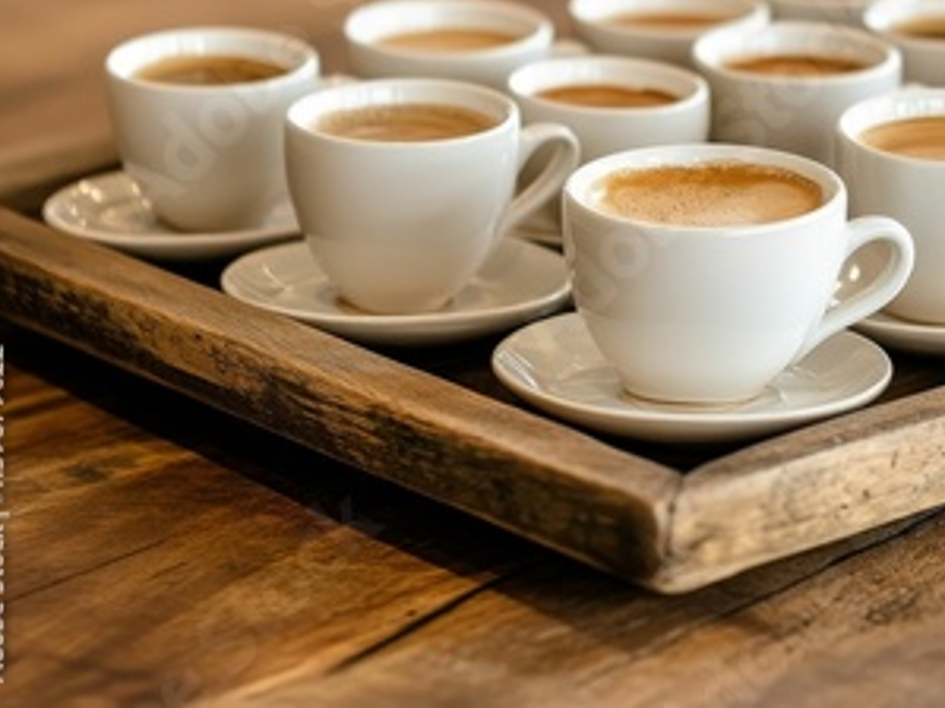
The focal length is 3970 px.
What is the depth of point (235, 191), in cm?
136.8
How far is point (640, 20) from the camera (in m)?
1.52
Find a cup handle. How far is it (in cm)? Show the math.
Pixel: (877, 282)
Edges: (807, 352), (899, 222)
Span in the image = sqrt((899 - 807)^2 + (352 - 222)^2) = 159 px
Actual span: about 5.0 cm
Distance from the camera = focal length * actual span / span in the image = 3970 * 5.0 / 159 = 124.8 cm
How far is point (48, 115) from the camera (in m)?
1.61
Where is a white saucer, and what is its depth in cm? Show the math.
Pixel: (611, 409)
Edges: (500, 380), (877, 393)
Span in the image = sqrt((877 - 500)^2 + (393 - 380)^2) = 377 px
Actual span: about 11.8 cm
Distance from the camera = focal length * actual span / span in the image = 3970 * 11.8 / 377 = 124.3 cm
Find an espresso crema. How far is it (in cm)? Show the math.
Pixel: (709, 194)
Edges: (595, 194), (820, 194)
Span in the image = 820 - 595 = 225 px
Actual span: about 7.1 cm
Distance from the camera = focal length * actual span / span in the image = 3970 * 7.1 / 225 = 125.3 cm
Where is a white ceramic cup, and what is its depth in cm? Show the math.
Pixel: (719, 279)
Edges: (573, 286), (908, 270)
Span in the image = sqrt((908 - 573)^2 + (286 - 270)^2) = 335 px
Actual span: about 10.2 cm
Distance from the camera = focal length * actual span / span in the image = 3970 * 10.2 / 335 = 120.9 cm
